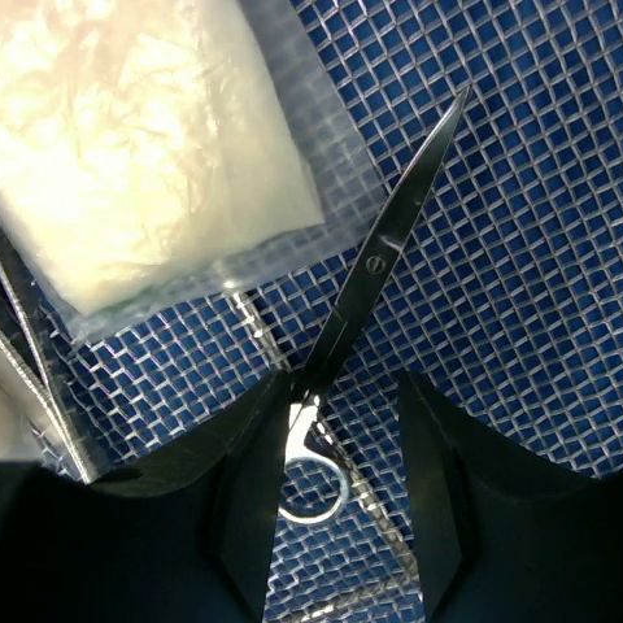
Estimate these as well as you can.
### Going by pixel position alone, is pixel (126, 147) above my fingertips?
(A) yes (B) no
(A)

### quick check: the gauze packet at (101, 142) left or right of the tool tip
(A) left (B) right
(A)

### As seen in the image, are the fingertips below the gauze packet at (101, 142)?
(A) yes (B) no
(A)

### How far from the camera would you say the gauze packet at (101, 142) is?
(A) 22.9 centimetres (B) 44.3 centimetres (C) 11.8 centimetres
(C)

